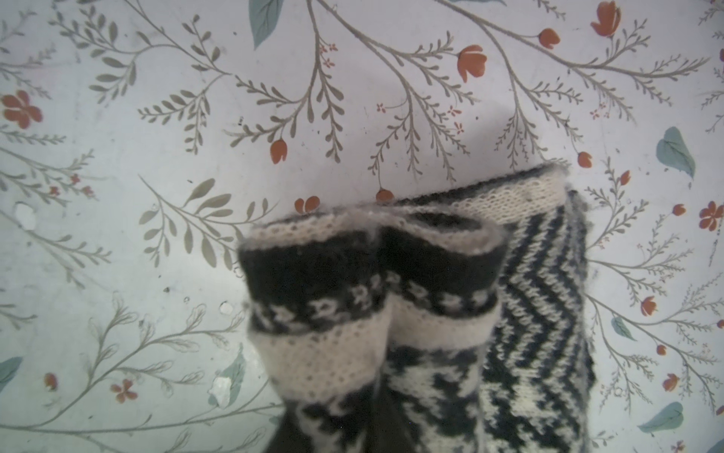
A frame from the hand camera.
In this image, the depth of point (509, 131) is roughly 12.5 cm.
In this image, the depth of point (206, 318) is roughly 12.3 cm.
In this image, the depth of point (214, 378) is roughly 12.7 cm.
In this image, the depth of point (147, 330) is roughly 12.2 cm.
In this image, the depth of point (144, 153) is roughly 11.2 cm.
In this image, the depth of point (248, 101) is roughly 11.4 cm.
